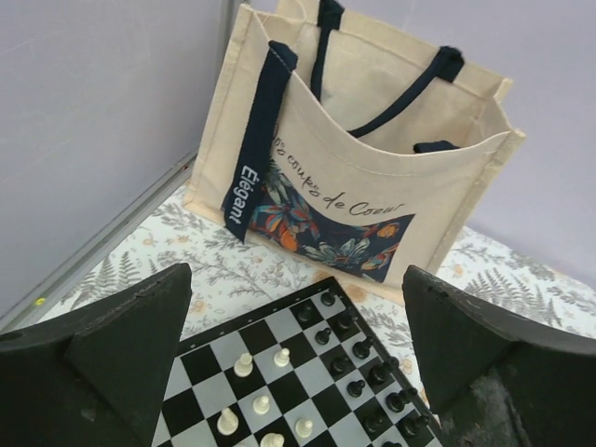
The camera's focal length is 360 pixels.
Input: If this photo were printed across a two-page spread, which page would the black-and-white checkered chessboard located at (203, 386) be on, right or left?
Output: left
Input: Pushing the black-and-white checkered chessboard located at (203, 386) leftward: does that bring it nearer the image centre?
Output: no
